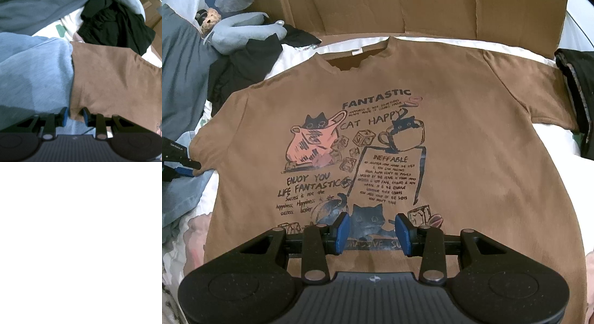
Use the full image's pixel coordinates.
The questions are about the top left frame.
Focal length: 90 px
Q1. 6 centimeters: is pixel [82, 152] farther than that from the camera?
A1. No

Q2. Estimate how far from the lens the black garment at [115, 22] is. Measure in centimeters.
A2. 24.5 centimeters

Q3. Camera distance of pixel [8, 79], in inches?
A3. 3.5 inches

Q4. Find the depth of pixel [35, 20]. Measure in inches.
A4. 7.8 inches

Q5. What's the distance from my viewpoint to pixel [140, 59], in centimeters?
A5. 23.7 centimeters

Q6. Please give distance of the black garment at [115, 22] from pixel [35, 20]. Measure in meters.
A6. 0.241 meters

